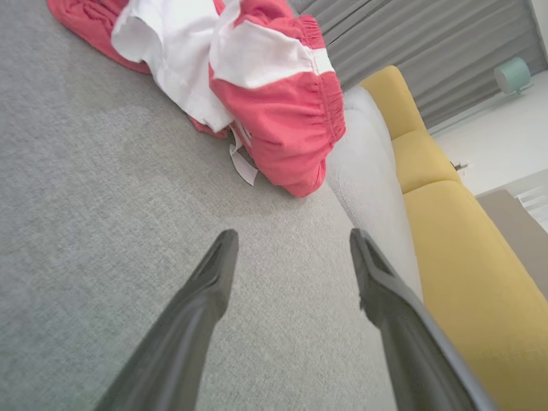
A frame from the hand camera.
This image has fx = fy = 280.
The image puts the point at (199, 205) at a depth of 18.8 cm.
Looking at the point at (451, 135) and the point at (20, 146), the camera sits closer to the point at (20, 146).
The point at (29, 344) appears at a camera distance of 10.3 cm.
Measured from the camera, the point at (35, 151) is 13.0 cm away.
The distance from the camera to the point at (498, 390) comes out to 65.8 cm.
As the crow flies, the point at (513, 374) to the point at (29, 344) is 96.6 cm.
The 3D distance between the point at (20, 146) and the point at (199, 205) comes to 9.2 cm.
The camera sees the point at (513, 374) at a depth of 63.4 cm.
